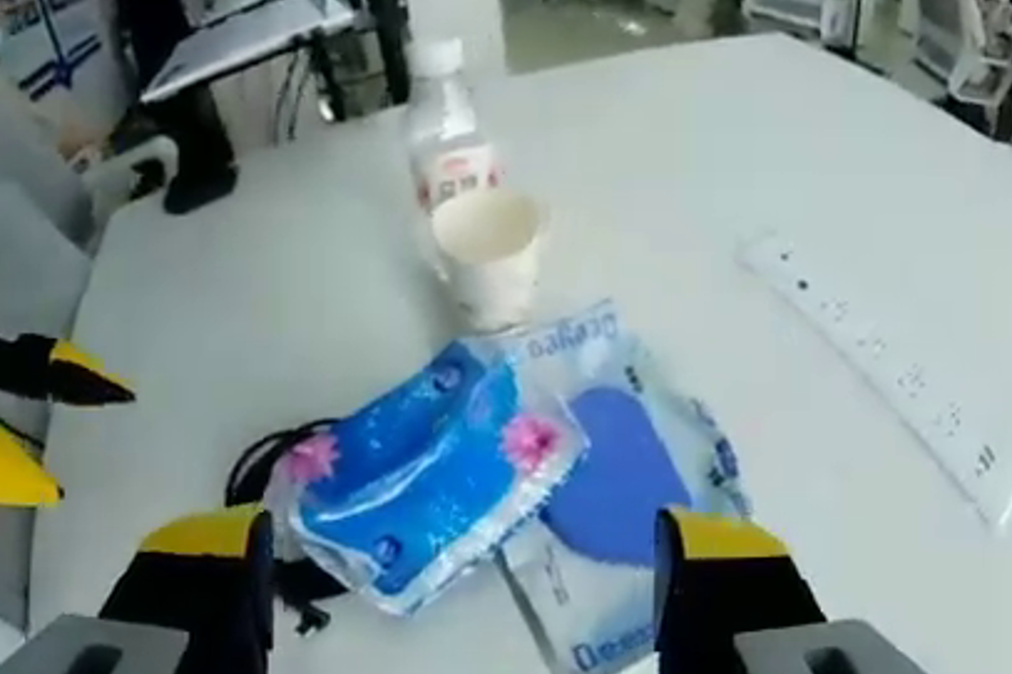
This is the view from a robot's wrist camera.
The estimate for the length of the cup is 88 millimeters.
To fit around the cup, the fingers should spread 54 millimeters.
